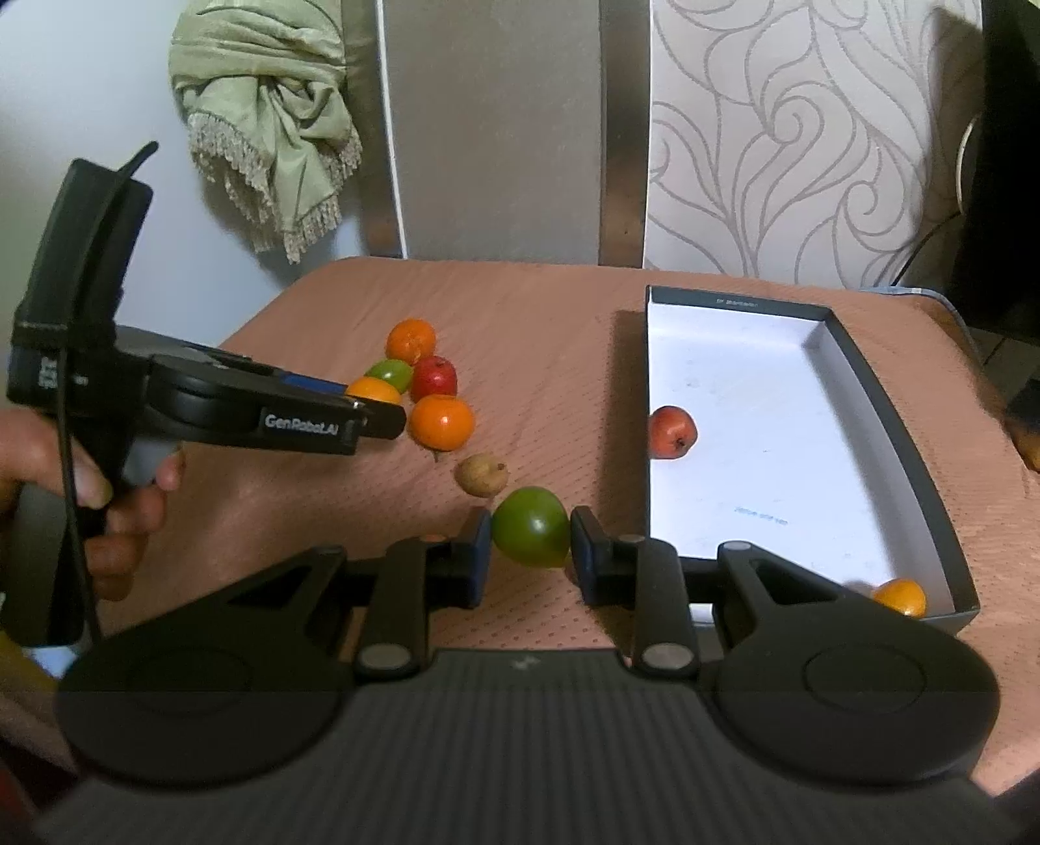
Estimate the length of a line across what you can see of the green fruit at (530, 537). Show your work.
Physical size: about 2.5 cm
Endpoints: (530, 487), (530, 565)
Size in pixels = 565 - 487 = 78 px
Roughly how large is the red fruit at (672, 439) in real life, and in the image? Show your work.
Physical size: about 3.1 cm
Endpoints: (672, 406), (672, 458)
Size in pixels = 458 - 406 = 52 px
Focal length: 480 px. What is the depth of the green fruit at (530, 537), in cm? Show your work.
Depth = focal length * physical size / size in pixels = 480 * 2.5 / 78 = 15.4 cm
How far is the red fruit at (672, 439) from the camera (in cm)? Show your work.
Depth = focal length * physical size / size in pixels = 480 * 3.1 / 52 = 28.6 cm
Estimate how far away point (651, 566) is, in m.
0.09
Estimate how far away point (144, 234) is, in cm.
43.8
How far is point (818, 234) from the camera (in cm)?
56.5
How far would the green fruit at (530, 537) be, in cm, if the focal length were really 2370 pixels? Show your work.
Depth = focal length * physical size / size in pixels = 2370 * 2.5 / 78 = 76.0 cm
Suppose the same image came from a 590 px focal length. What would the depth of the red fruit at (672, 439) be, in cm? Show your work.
Depth = focal length * physical size / size in pixels = 590 * 3.1 / 52 = 35.2 cm
